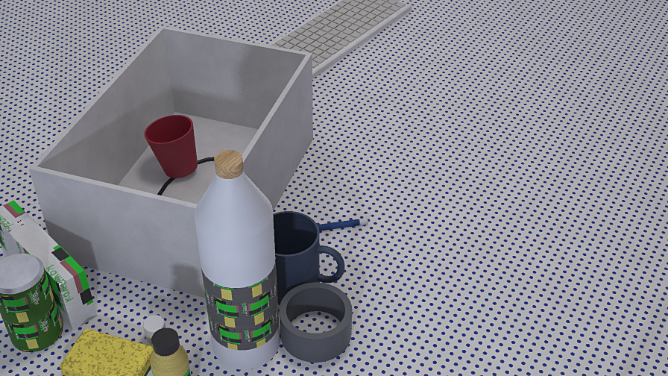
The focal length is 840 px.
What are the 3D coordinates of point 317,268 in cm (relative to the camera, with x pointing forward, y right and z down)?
(113.3, -2.2, 11.0)

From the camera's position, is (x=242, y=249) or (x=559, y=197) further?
(x=559, y=197)

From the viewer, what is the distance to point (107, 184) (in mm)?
1067

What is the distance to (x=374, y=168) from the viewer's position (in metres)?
1.357

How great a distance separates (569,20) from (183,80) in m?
0.816

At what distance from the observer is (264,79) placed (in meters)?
1.355

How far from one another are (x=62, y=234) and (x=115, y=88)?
23.5cm

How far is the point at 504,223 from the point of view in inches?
49.79

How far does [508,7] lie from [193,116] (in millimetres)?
726

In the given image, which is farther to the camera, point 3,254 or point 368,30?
point 368,30

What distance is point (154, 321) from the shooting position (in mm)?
1081

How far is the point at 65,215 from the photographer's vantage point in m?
1.129

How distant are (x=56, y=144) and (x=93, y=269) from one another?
18.8 centimetres

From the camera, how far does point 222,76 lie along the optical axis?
4.521 feet

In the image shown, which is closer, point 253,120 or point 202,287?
point 202,287

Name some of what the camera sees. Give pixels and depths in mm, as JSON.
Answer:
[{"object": "can", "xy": [28, 304], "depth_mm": 1017}, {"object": "cylinder", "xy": [153, 326], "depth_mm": 1075}, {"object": "bottle", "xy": [238, 265], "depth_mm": 934}]

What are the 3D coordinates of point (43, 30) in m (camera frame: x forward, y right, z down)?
(1.666, -0.579, -0.313)

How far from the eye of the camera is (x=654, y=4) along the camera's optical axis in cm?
176.7
